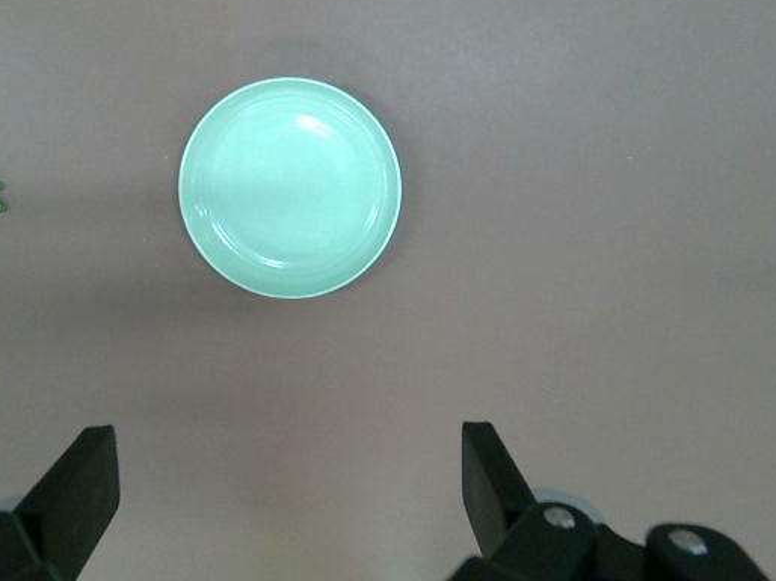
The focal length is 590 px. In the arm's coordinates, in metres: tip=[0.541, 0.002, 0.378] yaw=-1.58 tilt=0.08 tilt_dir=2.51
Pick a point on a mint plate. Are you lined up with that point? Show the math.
Mint plate: pixel (292, 189)
Spot straight below the gripper: (330, 211)
Error right in the picture ≈ -0.036 m
Error up in the picture ≈ 0.022 m
Picture right, in the arm's axes = (cos(yaw), sin(yaw)) = (cos(-1.58), sin(-1.58)) = (-0.009, -1.000)
Picture up, in the arm's axes = (-sin(yaw), cos(yaw)) = (1.000, -0.009)
Move = error right · picture right + error up · picture up = -0.036 · (-0.009, -1.000) + 0.022 · (1.000, -0.009) = (0.022, 0.036) m
Target = tip + move = (0.541, 0.002) + (0.022, 0.036) = (0.563, 0.038) m
Distance to move = √(0.022² + 0.036²) = 0.042 m
Lined up (within 0.02 m)? 0.042 ≥ 0.02, so no
